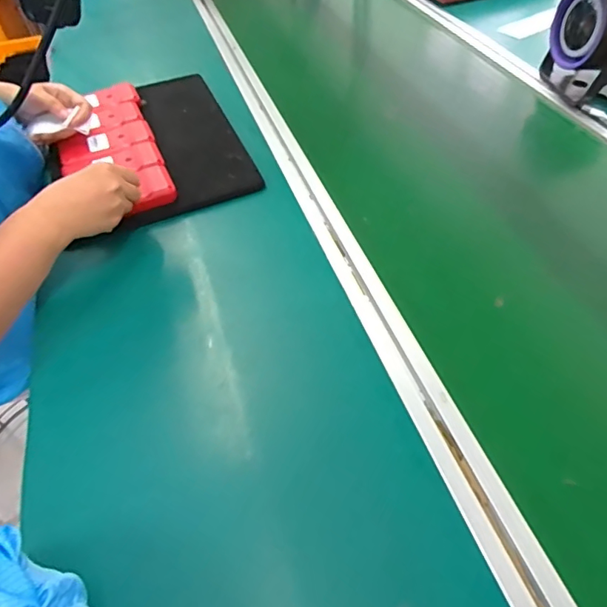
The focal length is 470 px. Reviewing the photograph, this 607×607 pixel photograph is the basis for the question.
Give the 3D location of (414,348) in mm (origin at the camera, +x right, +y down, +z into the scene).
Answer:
(106, 42, 448)

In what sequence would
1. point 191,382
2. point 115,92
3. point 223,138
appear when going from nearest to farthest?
point 191,382, point 223,138, point 115,92

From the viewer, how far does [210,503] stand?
0.404m

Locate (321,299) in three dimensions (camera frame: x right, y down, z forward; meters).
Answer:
(0.020, -0.006, 0.497)

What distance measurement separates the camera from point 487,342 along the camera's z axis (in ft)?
1.938

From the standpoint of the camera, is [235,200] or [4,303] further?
[235,200]

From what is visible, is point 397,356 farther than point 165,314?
No

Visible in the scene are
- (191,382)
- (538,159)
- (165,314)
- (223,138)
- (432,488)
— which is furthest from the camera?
(538,159)

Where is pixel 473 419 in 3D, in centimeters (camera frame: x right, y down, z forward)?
(21.1, 14.2, 58.7)

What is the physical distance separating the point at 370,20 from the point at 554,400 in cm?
125.0

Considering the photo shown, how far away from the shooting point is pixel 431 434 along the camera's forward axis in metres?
0.395

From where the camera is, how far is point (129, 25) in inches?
47.45

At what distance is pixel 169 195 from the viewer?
0.586 m

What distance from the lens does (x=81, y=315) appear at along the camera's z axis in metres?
0.499

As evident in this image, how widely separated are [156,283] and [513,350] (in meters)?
0.432

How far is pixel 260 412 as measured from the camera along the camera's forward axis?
0.447 meters

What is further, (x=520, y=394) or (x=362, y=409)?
(x=520, y=394)

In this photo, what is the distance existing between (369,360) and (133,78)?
3.052 feet

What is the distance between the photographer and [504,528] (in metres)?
0.352

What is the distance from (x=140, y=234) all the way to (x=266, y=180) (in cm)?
17.0

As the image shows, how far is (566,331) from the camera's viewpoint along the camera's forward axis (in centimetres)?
54.7

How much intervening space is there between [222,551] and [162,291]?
26.8 centimetres

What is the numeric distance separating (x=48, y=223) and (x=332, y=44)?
1524mm
